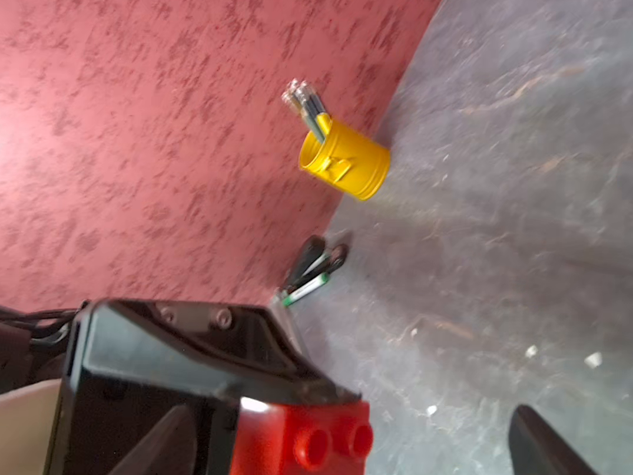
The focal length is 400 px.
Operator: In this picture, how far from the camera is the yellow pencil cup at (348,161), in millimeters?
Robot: 595 millimeters.
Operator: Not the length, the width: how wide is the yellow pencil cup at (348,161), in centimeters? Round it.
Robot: Around 8 centimeters, I'd say.
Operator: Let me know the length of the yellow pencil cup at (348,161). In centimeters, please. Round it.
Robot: Maybe 14 centimeters.
